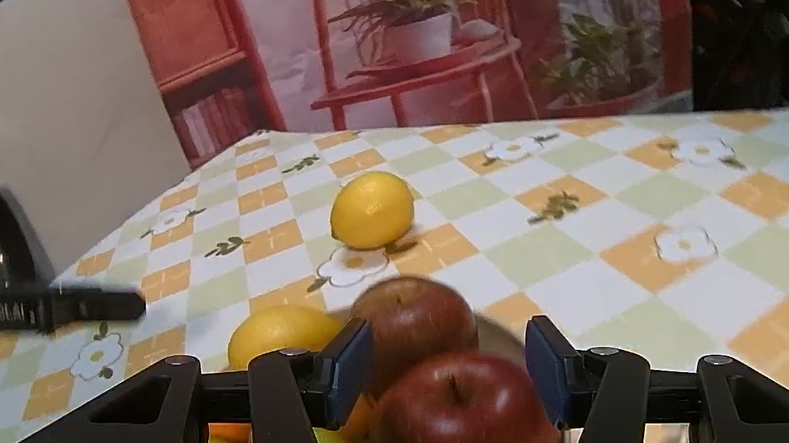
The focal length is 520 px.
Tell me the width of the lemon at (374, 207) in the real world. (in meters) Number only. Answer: 0.060
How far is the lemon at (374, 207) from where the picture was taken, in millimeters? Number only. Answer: 364
